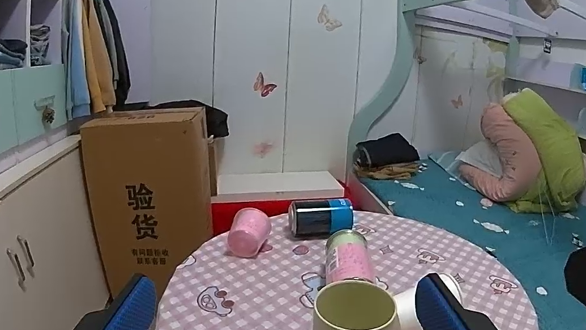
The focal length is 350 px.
Pulling the cardboard box at (144, 161) to centre it in the picture: is the leading edge its left or right side?
Right.

Does the left side of the frame lie nearer to the cardboard box at (144, 161) than the right side does?
Yes.

